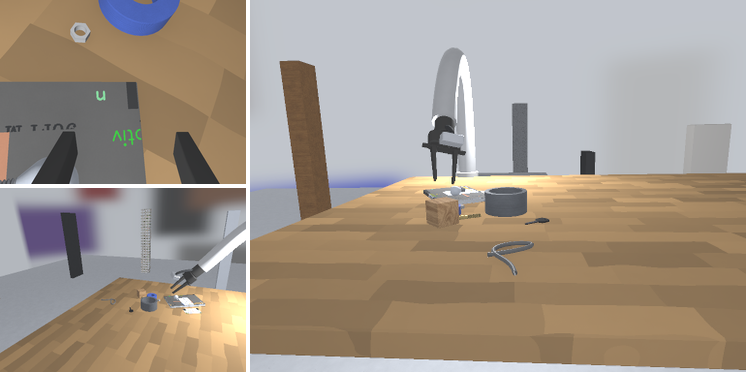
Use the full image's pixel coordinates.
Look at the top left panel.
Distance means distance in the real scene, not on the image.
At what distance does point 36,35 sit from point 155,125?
0.109 meters

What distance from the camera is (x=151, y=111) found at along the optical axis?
15.8 centimetres

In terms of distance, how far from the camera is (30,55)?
0.488 feet

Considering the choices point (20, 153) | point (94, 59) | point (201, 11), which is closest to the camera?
point (20, 153)

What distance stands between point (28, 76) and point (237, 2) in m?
0.206

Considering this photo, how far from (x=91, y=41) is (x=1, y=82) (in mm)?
69

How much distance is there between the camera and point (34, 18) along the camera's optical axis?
0.156 m

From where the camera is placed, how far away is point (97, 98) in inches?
5.53

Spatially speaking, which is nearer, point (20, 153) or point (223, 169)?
point (20, 153)

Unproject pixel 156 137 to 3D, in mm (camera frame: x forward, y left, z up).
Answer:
(154, -24, -33)

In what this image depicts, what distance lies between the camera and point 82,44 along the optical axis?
16.0 centimetres

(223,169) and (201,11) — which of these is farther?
(201,11)

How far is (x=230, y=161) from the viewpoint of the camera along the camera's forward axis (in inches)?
6.41

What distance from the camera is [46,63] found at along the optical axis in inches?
5.89

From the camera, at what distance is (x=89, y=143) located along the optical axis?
0.132 metres

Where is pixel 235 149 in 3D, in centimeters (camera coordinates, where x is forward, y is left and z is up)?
(16.7, -8.9, -4.5)

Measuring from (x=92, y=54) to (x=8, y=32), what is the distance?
0.061 metres
